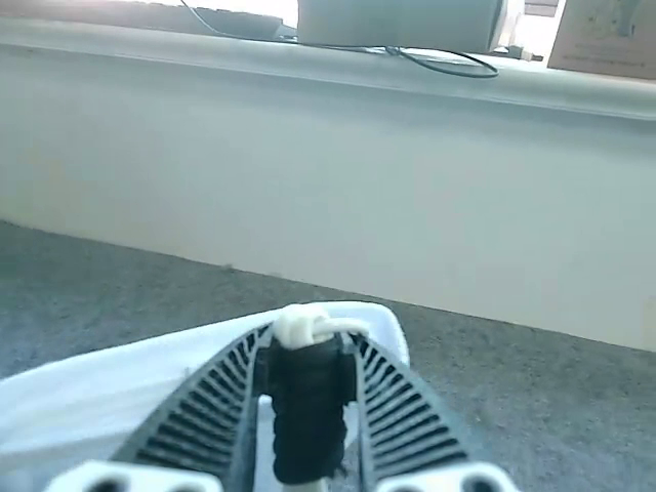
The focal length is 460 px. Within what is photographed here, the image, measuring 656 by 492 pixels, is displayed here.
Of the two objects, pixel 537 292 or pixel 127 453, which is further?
pixel 537 292

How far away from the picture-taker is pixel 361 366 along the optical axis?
0.354 ft

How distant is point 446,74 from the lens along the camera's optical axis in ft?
1.359

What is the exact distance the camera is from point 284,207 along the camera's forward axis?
1.740 feet

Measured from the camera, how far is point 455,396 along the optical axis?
41.0cm

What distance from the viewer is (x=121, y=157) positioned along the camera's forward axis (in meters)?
0.552

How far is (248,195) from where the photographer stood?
534 millimetres

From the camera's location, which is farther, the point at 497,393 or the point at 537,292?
the point at 537,292

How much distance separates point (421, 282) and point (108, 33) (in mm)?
416

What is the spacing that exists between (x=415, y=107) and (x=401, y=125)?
0.023 meters

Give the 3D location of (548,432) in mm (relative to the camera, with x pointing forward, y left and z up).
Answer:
(380, -171, -152)

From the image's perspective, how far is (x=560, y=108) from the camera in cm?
41.3

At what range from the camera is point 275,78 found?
0.470 m

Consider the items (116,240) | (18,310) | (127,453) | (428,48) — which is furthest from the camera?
(116,240)

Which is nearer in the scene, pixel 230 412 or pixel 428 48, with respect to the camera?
pixel 230 412

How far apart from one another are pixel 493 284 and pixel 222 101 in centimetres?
35.5

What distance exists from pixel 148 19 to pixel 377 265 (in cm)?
34.3

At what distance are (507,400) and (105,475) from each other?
0.402 metres

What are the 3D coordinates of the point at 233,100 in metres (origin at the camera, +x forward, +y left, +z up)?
(0.493, 0.114, 0.155)

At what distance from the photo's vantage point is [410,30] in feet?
1.305

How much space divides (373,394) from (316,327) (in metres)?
0.026

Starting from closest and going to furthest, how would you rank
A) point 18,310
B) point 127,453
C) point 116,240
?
point 127,453
point 18,310
point 116,240

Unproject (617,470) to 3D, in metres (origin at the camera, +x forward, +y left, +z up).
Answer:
(0.347, -0.209, -0.169)
